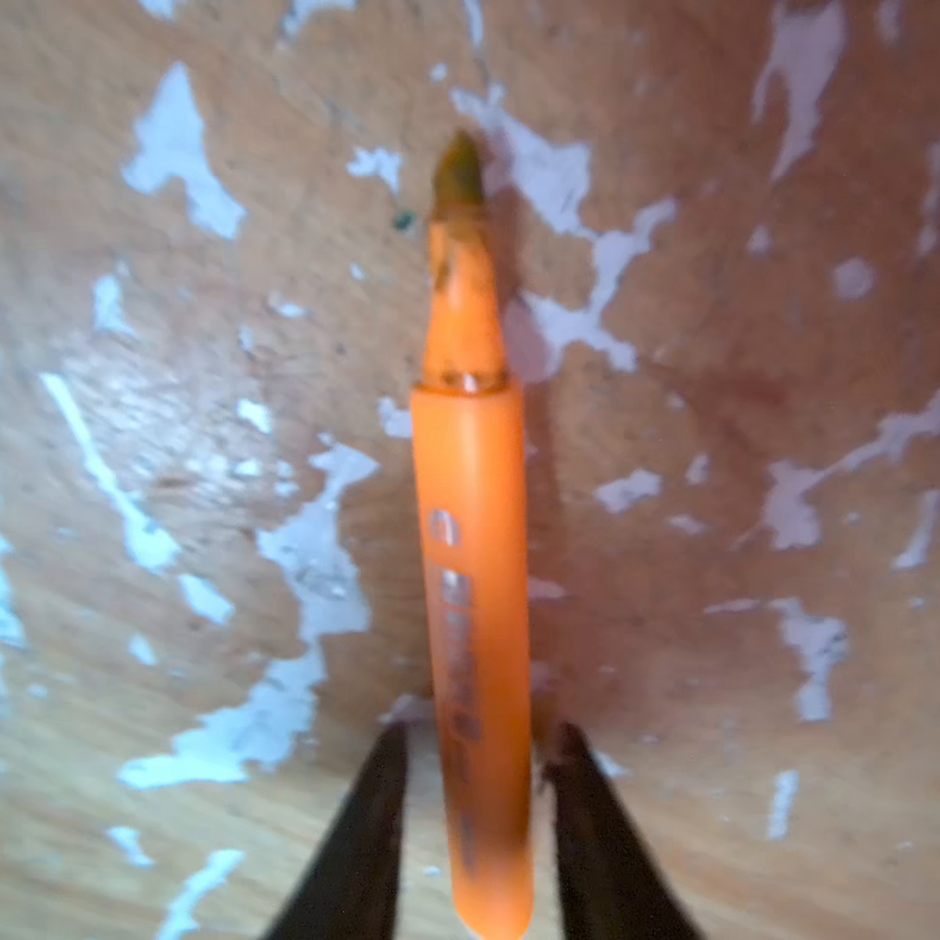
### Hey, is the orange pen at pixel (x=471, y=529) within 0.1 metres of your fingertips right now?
yes

